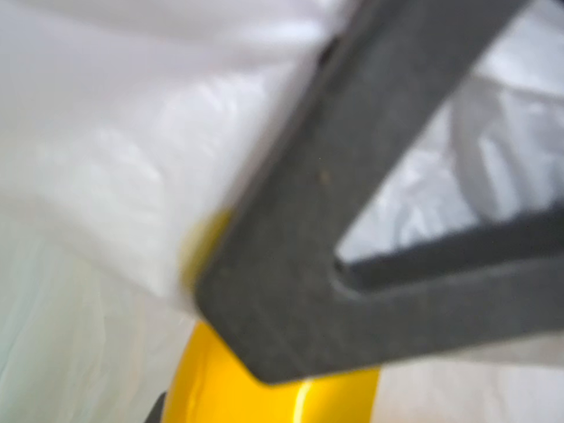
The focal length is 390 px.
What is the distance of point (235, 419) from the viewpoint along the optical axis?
57 millimetres

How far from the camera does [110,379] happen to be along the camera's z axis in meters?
0.250

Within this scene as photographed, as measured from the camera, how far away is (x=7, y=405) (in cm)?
23.0

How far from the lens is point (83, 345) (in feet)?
0.846

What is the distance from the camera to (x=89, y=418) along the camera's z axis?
236 mm

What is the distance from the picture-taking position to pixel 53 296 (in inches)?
10.70

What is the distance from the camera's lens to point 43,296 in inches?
10.64

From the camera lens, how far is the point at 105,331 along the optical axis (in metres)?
0.266

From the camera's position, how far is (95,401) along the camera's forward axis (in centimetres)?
24.1
